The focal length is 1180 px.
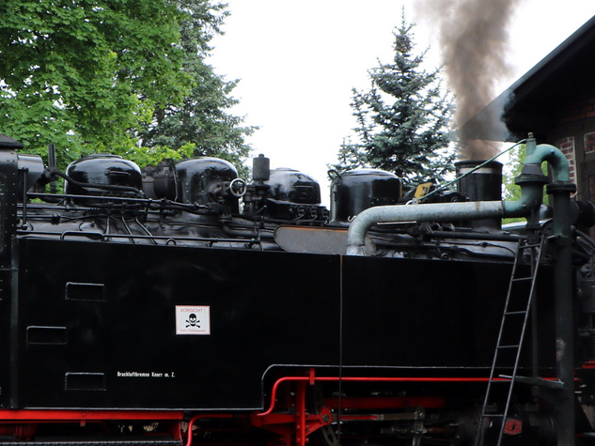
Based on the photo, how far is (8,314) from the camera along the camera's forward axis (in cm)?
850

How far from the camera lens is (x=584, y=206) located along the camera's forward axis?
37.7 ft

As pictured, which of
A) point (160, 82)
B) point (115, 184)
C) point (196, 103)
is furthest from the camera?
point (196, 103)

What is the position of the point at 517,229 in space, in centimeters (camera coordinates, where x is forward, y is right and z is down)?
(1162, 210, 5)

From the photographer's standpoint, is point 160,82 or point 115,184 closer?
point 115,184

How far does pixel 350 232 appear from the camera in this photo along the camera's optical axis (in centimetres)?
1053

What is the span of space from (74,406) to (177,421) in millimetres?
945

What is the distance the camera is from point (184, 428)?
366 inches

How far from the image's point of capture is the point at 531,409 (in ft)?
36.6

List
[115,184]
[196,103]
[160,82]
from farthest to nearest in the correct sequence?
[196,103] → [160,82] → [115,184]

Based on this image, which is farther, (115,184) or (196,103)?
(196,103)

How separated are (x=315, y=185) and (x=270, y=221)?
95 centimetres

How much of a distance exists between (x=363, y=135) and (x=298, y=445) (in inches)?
543

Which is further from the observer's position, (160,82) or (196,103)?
(196,103)

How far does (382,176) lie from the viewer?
11.2 metres

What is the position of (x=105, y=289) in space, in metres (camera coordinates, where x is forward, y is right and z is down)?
(8.94, -1.46, 0.51)

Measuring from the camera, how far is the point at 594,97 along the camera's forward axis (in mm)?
13849

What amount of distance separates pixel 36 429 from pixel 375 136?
1440 centimetres

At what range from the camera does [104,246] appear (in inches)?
352

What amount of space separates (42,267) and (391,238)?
3.52 meters

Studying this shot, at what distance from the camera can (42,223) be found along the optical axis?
9.00 metres

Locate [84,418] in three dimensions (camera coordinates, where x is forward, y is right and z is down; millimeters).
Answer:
(8835, -1599, 1459)

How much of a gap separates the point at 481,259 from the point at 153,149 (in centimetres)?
1722
